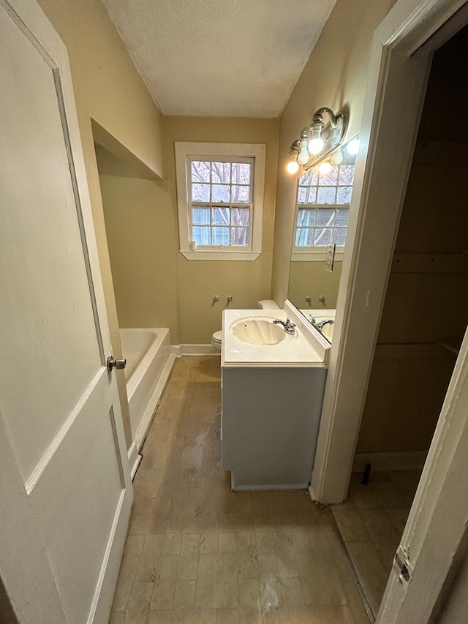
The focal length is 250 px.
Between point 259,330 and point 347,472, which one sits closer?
point 347,472

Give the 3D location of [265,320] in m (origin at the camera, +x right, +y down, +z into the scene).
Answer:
(0.23, 0.06, 1.82)

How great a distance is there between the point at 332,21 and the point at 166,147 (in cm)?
168

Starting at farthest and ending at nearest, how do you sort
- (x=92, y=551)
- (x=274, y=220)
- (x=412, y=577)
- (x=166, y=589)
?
(x=274, y=220)
(x=166, y=589)
(x=92, y=551)
(x=412, y=577)

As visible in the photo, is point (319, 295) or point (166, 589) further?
point (319, 295)

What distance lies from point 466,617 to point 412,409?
49.5 inches

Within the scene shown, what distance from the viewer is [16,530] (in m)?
0.50

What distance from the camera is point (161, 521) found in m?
1.30

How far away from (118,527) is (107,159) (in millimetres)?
2861

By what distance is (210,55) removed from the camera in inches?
61.9

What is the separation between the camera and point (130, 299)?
2.87m

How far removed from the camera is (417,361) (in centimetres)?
137

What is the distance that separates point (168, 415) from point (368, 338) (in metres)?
1.68

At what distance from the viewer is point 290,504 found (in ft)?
4.57

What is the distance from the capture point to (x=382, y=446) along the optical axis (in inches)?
60.2

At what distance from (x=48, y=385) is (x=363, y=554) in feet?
5.03

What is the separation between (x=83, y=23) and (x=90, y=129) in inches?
16.2

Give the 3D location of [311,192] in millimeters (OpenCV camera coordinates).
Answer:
(520, -796, 1654)

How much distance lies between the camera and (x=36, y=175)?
0.63 m

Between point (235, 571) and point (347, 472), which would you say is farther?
point (347, 472)

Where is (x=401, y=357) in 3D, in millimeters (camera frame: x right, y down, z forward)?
(909, 247, 1348)

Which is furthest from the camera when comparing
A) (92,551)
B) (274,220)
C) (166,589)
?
(274,220)

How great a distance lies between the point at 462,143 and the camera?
1.09 meters
